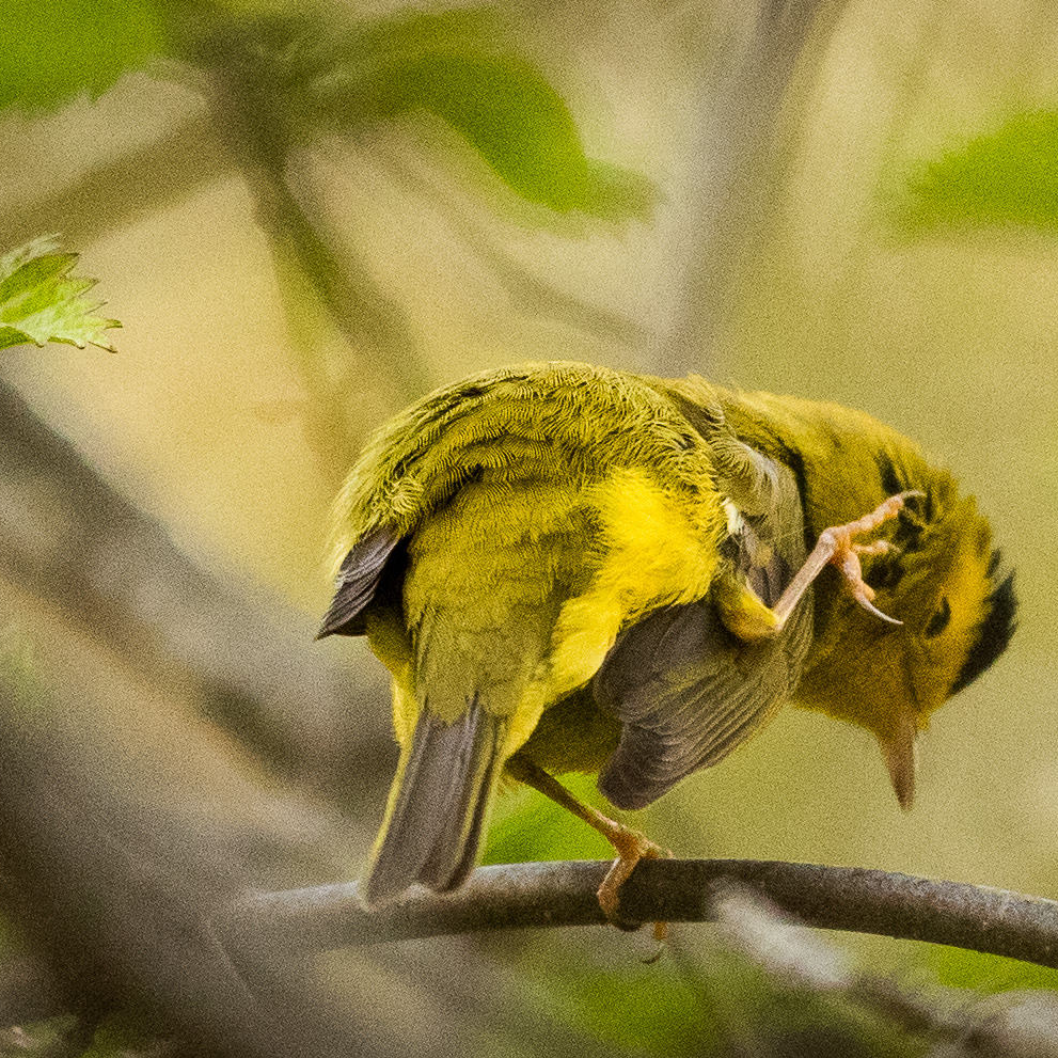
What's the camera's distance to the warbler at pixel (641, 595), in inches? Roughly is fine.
About 7 inches
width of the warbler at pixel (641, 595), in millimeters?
About 56 millimeters
